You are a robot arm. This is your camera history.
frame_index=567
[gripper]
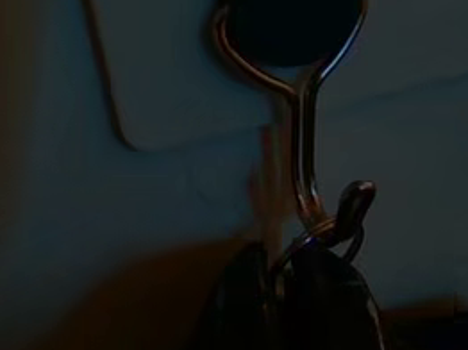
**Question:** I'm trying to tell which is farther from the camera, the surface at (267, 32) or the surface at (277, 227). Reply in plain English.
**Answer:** In this photo, of the surface at (267, 32) and the surface at (277, 227), the more distant one is the surface at (277, 227).

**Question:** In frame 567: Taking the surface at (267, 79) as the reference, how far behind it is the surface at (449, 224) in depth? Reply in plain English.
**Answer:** The surface at (449, 224) is more remote from the camera than the surface at (267, 79) by 1.3 in.

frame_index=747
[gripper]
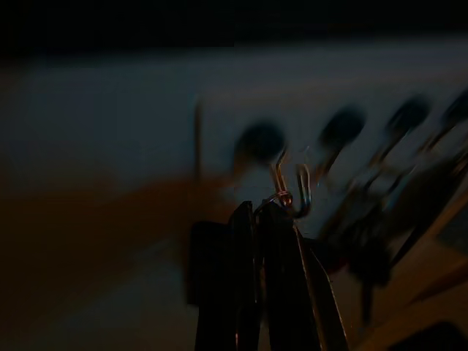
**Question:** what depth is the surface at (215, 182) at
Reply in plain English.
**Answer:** The distance from the camera to the surface at (215, 182) is 5.0 in.

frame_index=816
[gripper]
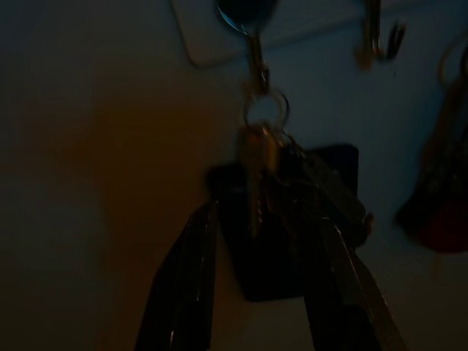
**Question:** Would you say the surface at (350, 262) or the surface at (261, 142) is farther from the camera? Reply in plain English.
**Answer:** Of the surface at (350, 262) and the surface at (261, 142), the one farther from the camera is the surface at (261, 142).

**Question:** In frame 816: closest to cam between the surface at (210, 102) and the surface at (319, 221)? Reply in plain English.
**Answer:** Of the surface at (210, 102) and the surface at (319, 221), the shallower in depth is the surface at (319, 221).

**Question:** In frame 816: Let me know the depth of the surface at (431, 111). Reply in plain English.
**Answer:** The z-distance from the camera to the surface at (431, 111) is 4.9 in.

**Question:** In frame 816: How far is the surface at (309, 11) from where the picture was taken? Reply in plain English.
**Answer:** From where the picture was taken, the surface at (309, 11) is about 4.1 in away.

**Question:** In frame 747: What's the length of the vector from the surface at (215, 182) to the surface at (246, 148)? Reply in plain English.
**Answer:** In the real scene, the surface at (215, 182) and the surface at (246, 148) are separated by 0.8 in, point to point.

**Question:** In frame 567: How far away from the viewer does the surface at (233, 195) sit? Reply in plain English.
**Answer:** The distance between the lens and the surface at (233, 195) is 4.5 in.

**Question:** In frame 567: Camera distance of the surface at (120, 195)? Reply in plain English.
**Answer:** In camera coordinates, the surface at (120, 195) has a depth of 4.3 in.

